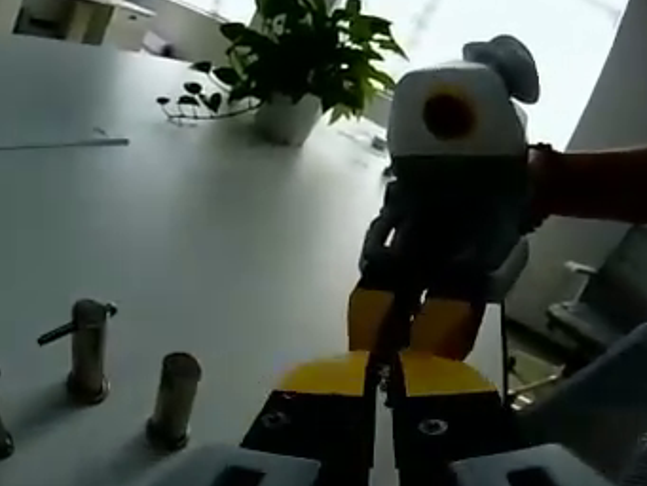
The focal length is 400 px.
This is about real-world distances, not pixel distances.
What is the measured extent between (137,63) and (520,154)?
107.4 cm

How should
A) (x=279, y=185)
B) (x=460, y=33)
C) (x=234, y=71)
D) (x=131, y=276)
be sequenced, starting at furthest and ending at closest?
(x=460, y=33) > (x=234, y=71) > (x=279, y=185) > (x=131, y=276)

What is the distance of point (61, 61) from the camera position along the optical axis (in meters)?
0.669

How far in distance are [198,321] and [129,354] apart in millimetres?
71

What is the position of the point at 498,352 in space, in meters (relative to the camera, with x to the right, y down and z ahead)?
(0.207, 0.141, 0.450)

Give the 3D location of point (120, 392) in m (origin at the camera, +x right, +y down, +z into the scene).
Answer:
(-0.127, 0.096, 0.216)

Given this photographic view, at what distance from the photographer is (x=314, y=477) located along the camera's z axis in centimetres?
6.3

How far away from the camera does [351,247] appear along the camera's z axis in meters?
0.558

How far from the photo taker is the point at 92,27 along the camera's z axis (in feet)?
8.646

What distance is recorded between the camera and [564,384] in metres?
0.312

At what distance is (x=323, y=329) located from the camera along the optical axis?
36.8cm

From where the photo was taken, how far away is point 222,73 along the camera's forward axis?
73.9cm

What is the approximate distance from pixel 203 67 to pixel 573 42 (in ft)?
7.548

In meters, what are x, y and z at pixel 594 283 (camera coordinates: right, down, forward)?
(1.609, 0.310, 2.032)

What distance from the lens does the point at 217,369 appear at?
0.273 m

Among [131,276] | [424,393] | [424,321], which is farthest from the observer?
[131,276]

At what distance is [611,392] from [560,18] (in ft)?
8.398

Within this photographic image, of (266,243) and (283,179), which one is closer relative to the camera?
(266,243)

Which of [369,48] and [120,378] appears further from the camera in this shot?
[369,48]

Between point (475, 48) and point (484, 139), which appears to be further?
point (475, 48)

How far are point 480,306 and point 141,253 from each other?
29.4 centimetres

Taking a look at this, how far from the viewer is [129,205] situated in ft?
1.294

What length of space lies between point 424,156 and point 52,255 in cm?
29.2
